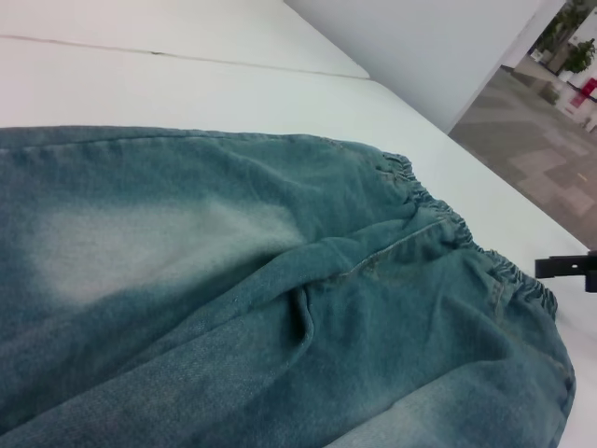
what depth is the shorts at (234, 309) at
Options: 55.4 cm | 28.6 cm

28.6 cm

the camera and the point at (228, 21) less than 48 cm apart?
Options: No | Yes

No

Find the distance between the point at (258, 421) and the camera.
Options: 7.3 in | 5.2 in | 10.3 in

10.3 in

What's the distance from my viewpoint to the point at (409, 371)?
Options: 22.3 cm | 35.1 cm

35.1 cm

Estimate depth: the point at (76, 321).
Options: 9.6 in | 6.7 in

9.6 in

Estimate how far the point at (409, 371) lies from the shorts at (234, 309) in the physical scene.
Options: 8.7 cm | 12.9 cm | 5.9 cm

12.9 cm

